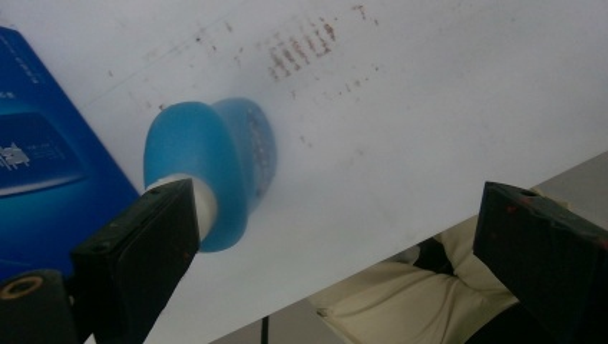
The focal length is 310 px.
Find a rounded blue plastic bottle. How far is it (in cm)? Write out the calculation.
Pixel: (210, 142)
Endpoints: (206, 105), (216, 249)
Apparent size = sqrt((216 - 206)^2 + (249 - 105)^2) = 144 px
True size ≈ 7.7 cm
Depth = focal length * true size / apparent size = 310 * 7.7 / 144 = 16.6 cm
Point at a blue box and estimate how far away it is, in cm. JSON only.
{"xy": [66, 189], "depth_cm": 25.0}
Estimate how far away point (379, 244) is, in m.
0.343
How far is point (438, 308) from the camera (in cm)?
50.0
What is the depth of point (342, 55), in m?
0.298
